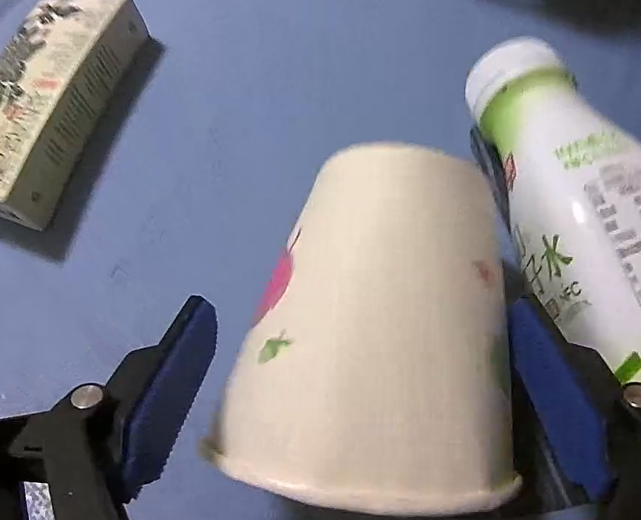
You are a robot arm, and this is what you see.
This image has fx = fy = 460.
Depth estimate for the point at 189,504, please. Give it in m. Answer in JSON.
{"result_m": 0.148}
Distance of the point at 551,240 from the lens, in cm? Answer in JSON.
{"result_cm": 11.1}
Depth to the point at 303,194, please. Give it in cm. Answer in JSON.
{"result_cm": 18.1}
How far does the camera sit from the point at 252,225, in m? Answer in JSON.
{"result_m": 0.180}
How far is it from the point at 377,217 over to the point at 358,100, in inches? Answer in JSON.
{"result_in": 4.2}
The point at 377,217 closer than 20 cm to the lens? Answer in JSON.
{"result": true}
